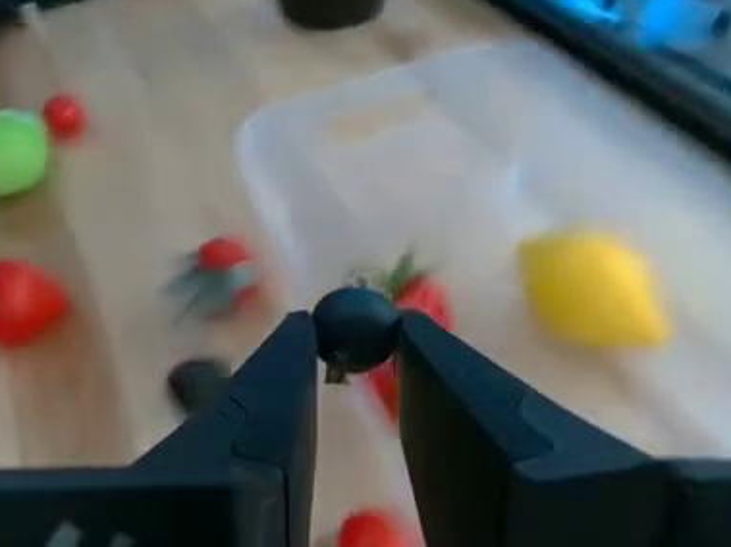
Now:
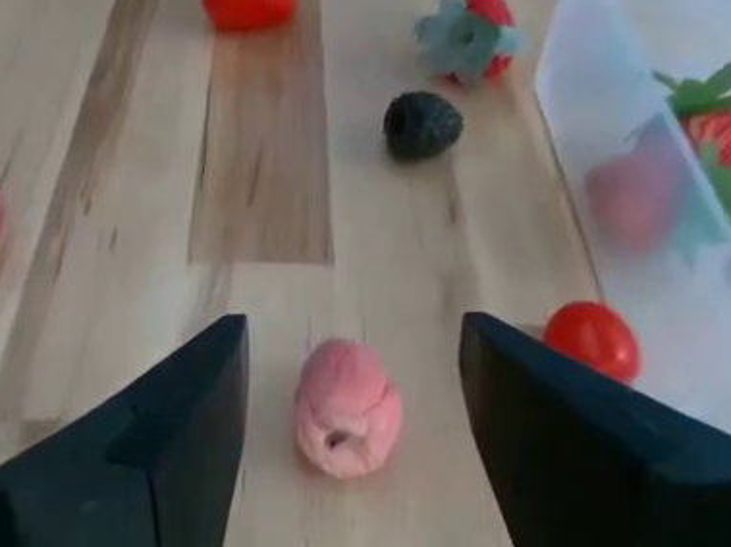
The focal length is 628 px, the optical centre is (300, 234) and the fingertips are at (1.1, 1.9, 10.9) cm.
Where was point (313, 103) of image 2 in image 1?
[108, 383]
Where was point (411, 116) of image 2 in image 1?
[188, 381]
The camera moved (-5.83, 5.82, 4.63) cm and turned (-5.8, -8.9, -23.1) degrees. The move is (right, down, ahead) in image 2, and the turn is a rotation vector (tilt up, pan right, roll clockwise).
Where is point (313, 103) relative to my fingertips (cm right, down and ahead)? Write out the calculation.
Same point in image 1: (108, 383)
Lens distortion: small
With the camera's turn undone = (108, 383) rotated by (5.8, 8.9, 23.1) degrees = (182, 251)
Shift in y = 251 - 103 = 148 px
Pixels from centre = 251 - 234 = 17 px
Depth = (focal length * move down - pixels from centre * move ahead) / shift = (628 * 5.82 - 17 * 4.63) / 148 = (3654.96 - 78.71) / 148 = 3576.25 / 148 = 24.2 cm
Right of the camera = (x - centre x) * depth / focal length = (313 - 300) * 24.2 / 628 = 0.5 cm
Down from the camera = (y - centre y) * depth / focal length = (103 - 234) * 24.2 / 628 = -5.0 cm
From the fingertips = (right, down, depth) - fingertips = (0.5, -5.0, 24.2) - (1.1, 1.9, 10.9) = (-0.6, -6.9, 13.3) cm
Is that point where the fingertips would close? no
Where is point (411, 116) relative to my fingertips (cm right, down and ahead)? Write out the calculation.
Same point in image 1: (188, 381)
Lens distortion: small
With the camera's turn undone = (188, 381) rotated by (5.8, 8.9, 23.1) degrees = (251, 280)
Shift in y = 280 - 116 = 164 px
Pixels from centre = 280 - 234 = 46 px
Depth = (focal length * move down - pixels from centre * move ahead) / shift = (628 * 5.82 - 46 * 4.63) / 164 = (3654.96 - 212.98) / 164 = 3441.98 / 164 = 21.0 cm
Right of the camera = (x - centre x) * depth / focal length = (411 - 300) * 21.0 / 628 = 3.7 cm
Down from the camera = (y - centre y) * depth / focal length = (116 - 234) * 21.0 / 628 = -3.9 cm
From the fingertips = (right, down, depth) - fingertips = (3.7, -3.9, 21.0) - (1.1, 1.9, 10.9) = (2.6, -5.8, 10.1) cm
Is that point where the fingertips would close? no
